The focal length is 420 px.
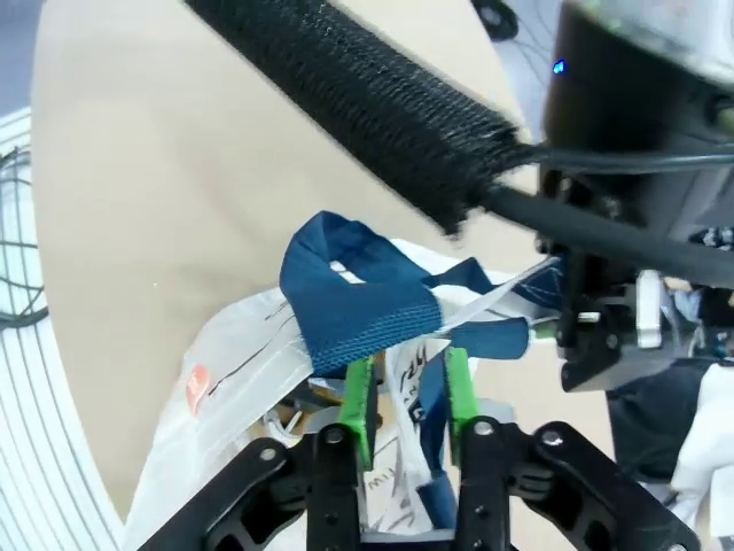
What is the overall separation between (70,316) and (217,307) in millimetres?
145

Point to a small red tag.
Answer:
[197, 387]

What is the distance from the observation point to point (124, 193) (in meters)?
0.350

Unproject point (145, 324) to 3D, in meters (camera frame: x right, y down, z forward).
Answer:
(-0.205, 0.036, 0.337)

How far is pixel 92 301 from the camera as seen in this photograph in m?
0.322

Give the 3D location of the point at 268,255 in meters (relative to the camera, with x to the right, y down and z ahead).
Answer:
(-0.099, -0.027, 0.392)

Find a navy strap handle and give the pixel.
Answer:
[357,301]

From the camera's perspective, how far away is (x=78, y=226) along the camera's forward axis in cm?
32.8

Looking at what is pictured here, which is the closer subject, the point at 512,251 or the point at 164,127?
the point at 164,127

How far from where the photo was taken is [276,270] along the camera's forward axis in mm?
391

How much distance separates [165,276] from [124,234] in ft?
0.194

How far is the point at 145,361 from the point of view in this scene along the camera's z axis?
33.0 cm

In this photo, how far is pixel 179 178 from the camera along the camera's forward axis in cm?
37.3

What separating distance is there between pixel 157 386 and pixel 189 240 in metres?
0.138

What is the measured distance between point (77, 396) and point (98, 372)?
0.104ft

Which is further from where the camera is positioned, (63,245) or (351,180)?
(351,180)

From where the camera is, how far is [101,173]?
13.55 inches

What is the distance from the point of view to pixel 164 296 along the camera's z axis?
1.144ft

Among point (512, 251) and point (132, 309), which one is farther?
point (512, 251)
